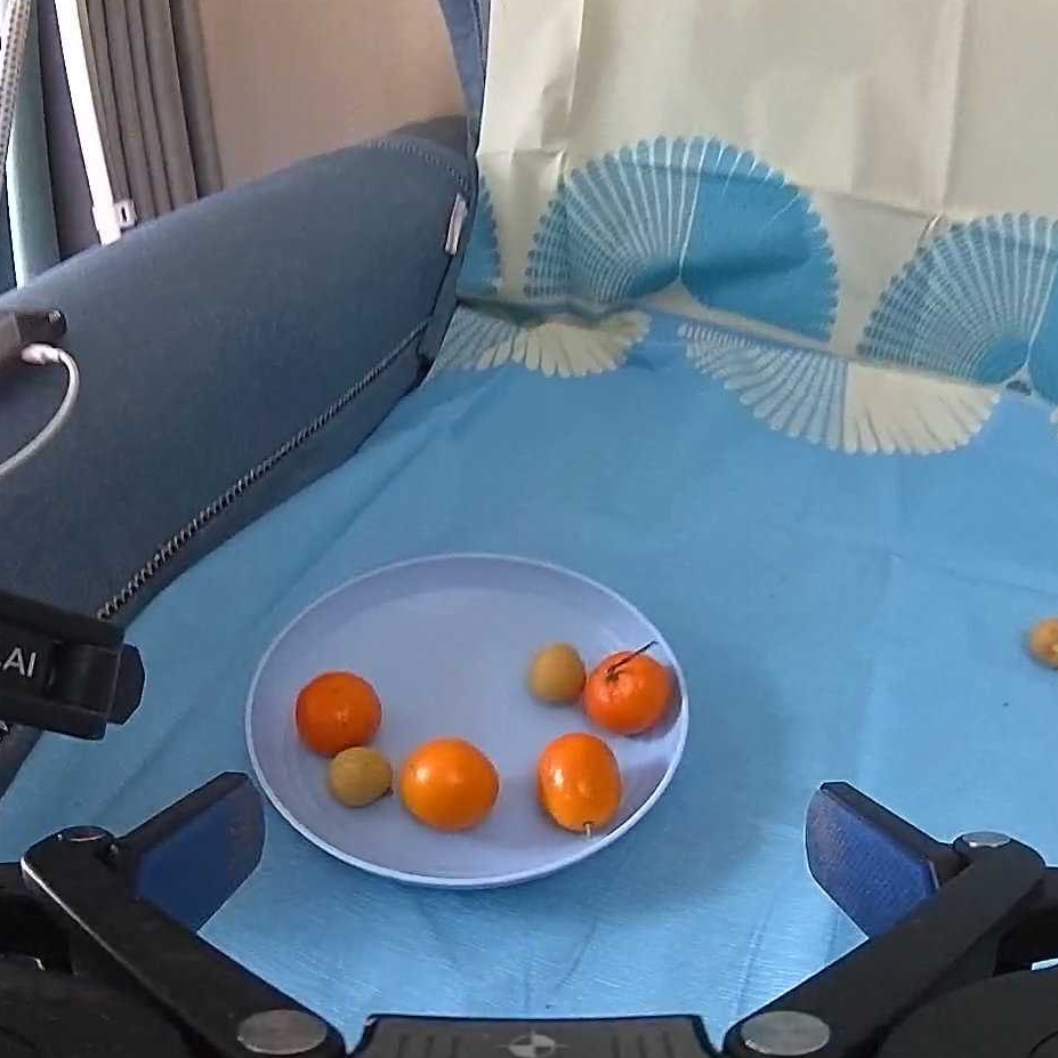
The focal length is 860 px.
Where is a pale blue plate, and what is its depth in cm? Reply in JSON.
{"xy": [431, 619], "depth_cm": 43.9}
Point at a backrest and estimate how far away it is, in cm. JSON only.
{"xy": [888, 162], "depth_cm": 57.3}
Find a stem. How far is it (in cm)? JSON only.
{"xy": [624, 659], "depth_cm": 38.9}
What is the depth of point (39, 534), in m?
0.358
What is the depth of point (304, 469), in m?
0.554
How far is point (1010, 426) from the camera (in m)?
0.580
